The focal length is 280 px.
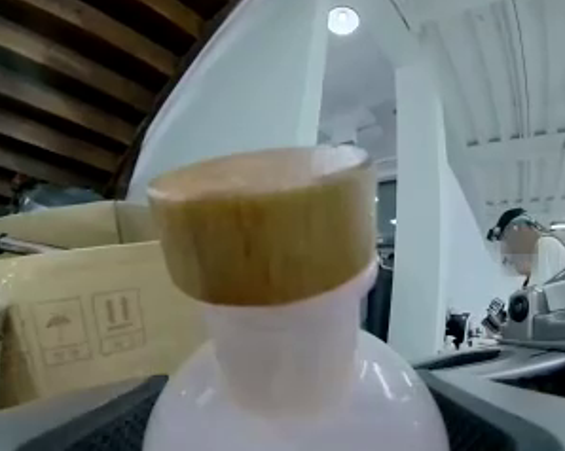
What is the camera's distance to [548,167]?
2.778m

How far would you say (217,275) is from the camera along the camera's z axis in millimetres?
54

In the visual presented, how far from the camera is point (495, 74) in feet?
6.076

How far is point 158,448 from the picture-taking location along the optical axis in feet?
0.216

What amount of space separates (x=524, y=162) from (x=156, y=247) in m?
4.078

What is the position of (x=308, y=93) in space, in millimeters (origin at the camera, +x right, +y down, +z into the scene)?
(89, -471, 967)

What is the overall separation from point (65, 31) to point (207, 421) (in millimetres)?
2002

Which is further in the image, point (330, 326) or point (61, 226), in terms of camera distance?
point (61, 226)

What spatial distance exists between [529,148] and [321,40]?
9.264 feet

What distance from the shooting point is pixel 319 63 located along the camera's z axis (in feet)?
3.391

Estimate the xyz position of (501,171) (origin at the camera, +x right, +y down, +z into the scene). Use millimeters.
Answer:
(2865, -730, 3172)

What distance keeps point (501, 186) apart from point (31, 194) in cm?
498.7

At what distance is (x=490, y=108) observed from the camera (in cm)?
224.8

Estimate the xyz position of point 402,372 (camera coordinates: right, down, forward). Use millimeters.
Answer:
(36, 44, 76)

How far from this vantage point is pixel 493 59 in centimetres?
171.9

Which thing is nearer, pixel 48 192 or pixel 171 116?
pixel 48 192

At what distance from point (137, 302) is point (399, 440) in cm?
29.6

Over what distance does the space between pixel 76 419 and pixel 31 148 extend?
8.138 ft

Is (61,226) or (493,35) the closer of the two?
(61,226)

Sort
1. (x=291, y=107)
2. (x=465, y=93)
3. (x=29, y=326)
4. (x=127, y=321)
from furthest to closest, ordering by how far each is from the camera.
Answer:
(x=465, y=93)
(x=291, y=107)
(x=127, y=321)
(x=29, y=326)

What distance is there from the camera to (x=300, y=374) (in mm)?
62

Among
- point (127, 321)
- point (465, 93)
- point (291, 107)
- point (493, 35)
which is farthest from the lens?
point (465, 93)

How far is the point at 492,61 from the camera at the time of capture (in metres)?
1.741
